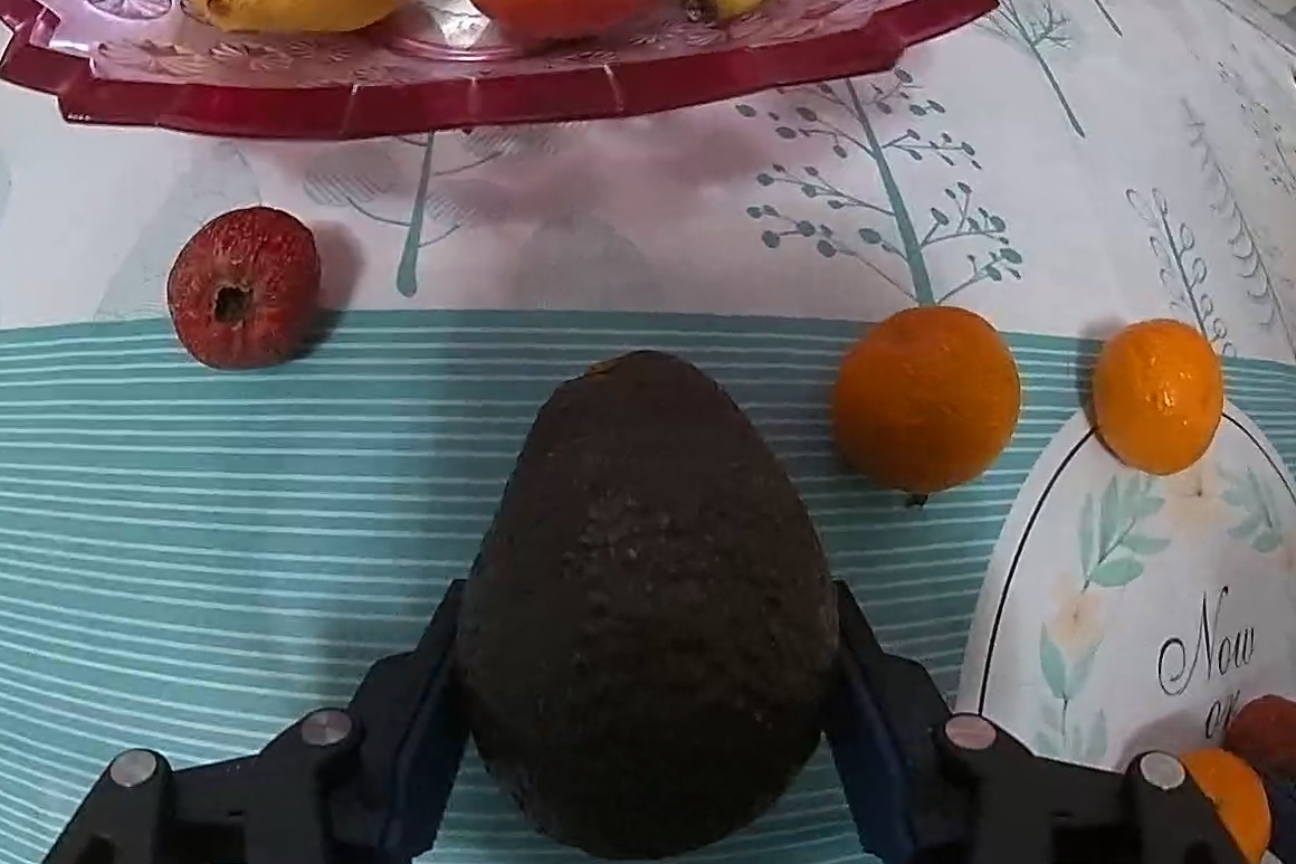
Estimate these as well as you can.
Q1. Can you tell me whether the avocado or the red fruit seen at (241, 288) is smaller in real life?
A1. red fruit

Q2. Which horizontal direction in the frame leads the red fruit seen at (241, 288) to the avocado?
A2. right

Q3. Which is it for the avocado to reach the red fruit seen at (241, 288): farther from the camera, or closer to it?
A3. farther

